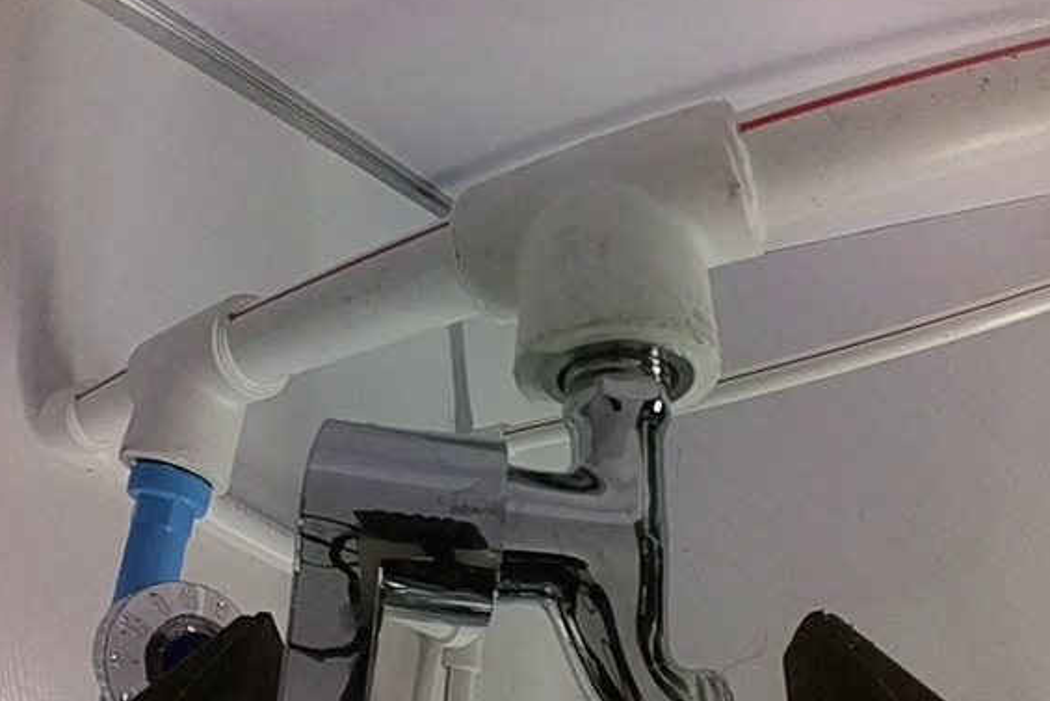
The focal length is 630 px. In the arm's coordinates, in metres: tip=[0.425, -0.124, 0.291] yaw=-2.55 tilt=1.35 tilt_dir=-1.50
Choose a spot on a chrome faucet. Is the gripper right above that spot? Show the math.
Chrome faucet: at (420, 525)
Where the gripper would land: (545, 652)
Gap right in the image ≈ -0.019 m
Gap up in the image ≈ 0.019 m
Image right, in the arm's axes = (cos(yaw), sin(yaw)) = (cos(-2.55), sin(-2.55)) = (-0.830, -0.558)
Image up, in the arm's axes = (-sin(yaw), cos(yaw)) = (0.558, -0.830)
Move = gap right × image right + gap up × image up = -0.019 × (-0.830, -0.558) + 0.019 × (0.558, -0.830) = (0.026, -0.005) m
Goal = tip + move = (0.425, -0.124) + (0.026, -0.005) = (0.451, -0.129) m
Distance to move = √(0.026² + (-0.005)²) = 0.026 m
Lined up (within 0.02 m)? 0.026 ≥ 0.02, so no
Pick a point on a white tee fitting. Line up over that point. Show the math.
White tee fitting: at (190, 391)
Where the gripper would land: (545, 652)
Gap right in the image ≈ 0.007 m, ignoring height (the point only appears left of the landing spot because of the viewpoint)
Gap up in the image ≈ 0.077 m
Image right, in the arm's axes = (cos(yaw), sin(yaw)) = (cos(-2.55), sin(-2.55)) = (-0.830, -0.558)
Image up, in the arm's axes = (-sin(yaw), cos(yaw)) = (0.558, -0.830)
Move = gap right × image right + gap up × image up = 0.007 × (-0.830, -0.558) + 0.077 × (0.558, -0.830) = (0.037, -0.068) m
Goal = tip + move = (0.425, -0.124) + (0.037, -0.068) = (0.462, -0.192) m
Distance to move = √(0.037² + (-0.068)²) = 0.077 m
Lined up before moving (within 0.02 m)? 0.077 ≥ 0.02, so no
